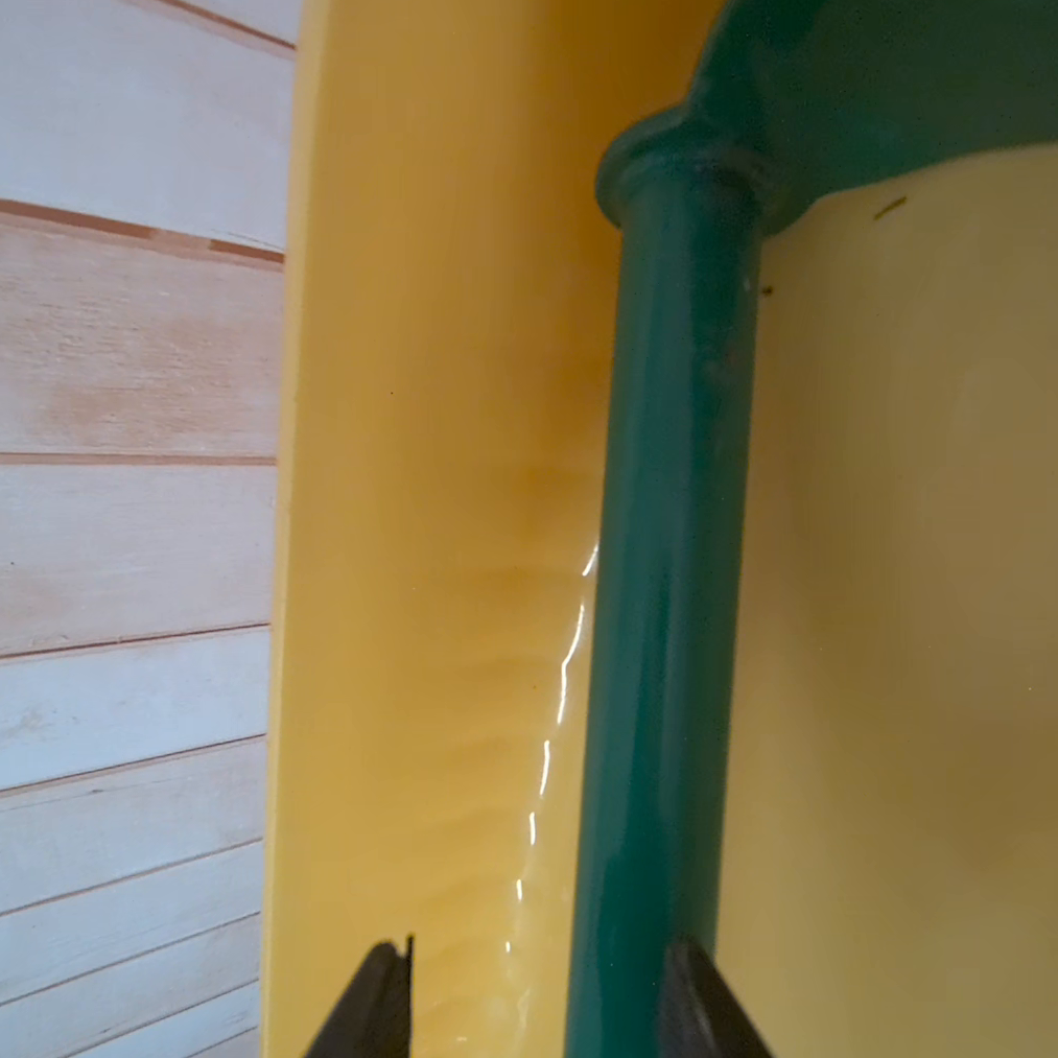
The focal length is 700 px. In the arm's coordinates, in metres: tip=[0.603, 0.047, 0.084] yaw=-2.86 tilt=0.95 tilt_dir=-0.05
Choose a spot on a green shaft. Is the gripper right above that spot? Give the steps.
Green shaft: pixel (658, 707)
Going straight down, the gripper lands at: (580, 961)
Gap right in the image ≈ 0.004 m
Gap up in the image ≈ 0.034 m
Image right, in the arm's axes = (cos(yaw), sin(yaw)) = (cos(-2.86), sin(-2.86)) = (-0.961, -0.278)
Image up, in the arm's axes = (-sin(yaw), cos(yaw)) = (0.278, -0.961)
Move = gap right × image right + gap up × image up = 0.004 × (-0.961, -0.278) + 0.034 × (0.278, -0.961) = (0.006, -0.034) m
New position = tip + move = (0.603, 0.047) + (0.006, -0.034) = (0.609, 0.013) m
Length of the move = √(0.006² + (-0.034)²) = 0.035 m
Lined up (within 0.02 m)? 0.035 ≥ 0.02, so no
